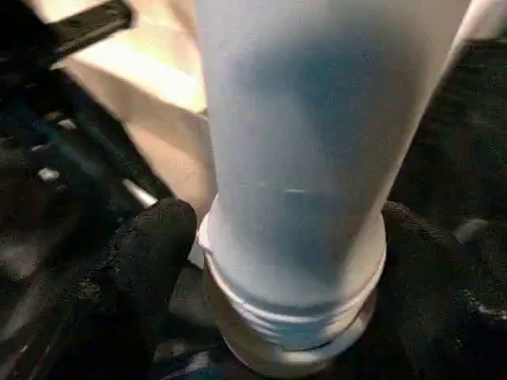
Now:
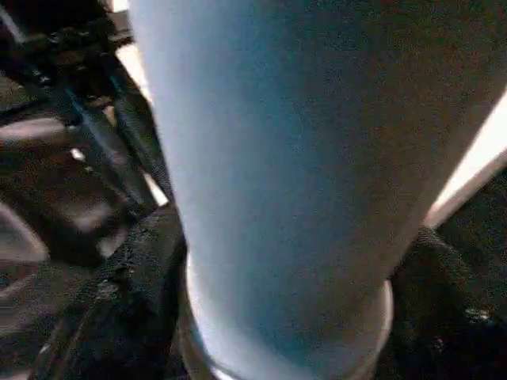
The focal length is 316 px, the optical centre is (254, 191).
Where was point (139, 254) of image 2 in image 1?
on the gripper
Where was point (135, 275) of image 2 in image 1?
on the gripper
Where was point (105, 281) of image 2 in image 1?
on the gripper
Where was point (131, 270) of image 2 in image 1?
on the gripper
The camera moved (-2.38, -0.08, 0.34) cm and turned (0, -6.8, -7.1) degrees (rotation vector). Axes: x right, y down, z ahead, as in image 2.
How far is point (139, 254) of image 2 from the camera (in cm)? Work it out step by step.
In image 1: it moves with the camera, so can't triangulate
Depth by eye ≈ 7.3 cm
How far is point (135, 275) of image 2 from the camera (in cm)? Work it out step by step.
In image 1: it moves with the camera, so can't triangulate
Depth by eye ≈ 6.8 cm
